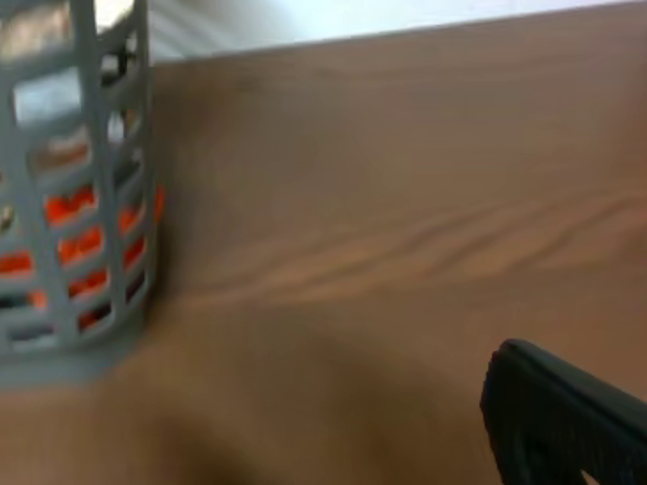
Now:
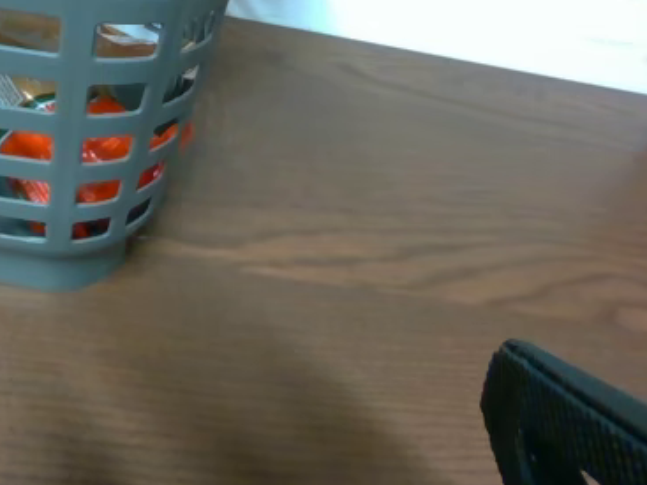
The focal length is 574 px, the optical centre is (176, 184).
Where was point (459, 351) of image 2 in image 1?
[489, 326]
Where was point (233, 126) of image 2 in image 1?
[223, 165]
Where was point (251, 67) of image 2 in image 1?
[228, 101]
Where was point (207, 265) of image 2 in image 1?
[223, 311]
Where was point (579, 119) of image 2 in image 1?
[566, 48]
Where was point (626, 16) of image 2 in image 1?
out of view
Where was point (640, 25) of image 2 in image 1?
out of view
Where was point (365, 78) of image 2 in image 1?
[341, 76]
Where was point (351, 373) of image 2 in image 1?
[384, 379]
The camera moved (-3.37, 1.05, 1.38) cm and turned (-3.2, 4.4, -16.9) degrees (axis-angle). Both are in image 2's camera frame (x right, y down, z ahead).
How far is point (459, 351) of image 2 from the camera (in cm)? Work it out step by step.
In image 1: (489, 326)
Lens distortion: small
Without the rotation = (489, 326) rotated by (3.2, -4.4, 16.9) degrees = (384, 363)
Shift in x = 384 - 459 = -75 px
Pixels from centre = 384 - 176 = 208 px
Depth = (focal length × move right - pixels from centre × move ahead) / shift = (574 × (-3.37) - 208 × 1.38) / (-75) = (-1934.38 - 287.04) / (-75) = -2221.42 / (-75) = 29.6 cm
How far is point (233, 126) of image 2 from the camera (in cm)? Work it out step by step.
In image 1: (223, 165)
Lens distortion: small
Without the rotation = (223, 165) rotated by (3.2, -4.4, 16.9) degrees = (188, 141)
Shift in x = 188 - 233 = -45 px
Pixels from centre = 188 - 176 = 12 px
Depth = (focal length × move right - pixels from centre × move ahead) / shift = (574 × (-3.37) - 12 × 1.38) / (-45) = (-1934.38 - 16.56) / (-45) = -1950.94 / (-45) = 43.4 cm
